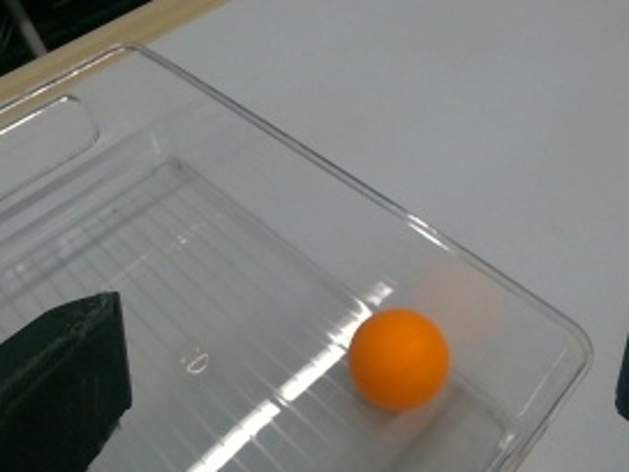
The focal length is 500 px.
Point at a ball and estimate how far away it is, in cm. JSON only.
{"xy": [398, 357], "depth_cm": 18.5}
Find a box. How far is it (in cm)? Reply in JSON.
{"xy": [491, 278], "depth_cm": 24.8}
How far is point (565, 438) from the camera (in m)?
0.204
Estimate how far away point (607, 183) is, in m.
0.282
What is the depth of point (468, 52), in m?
0.364
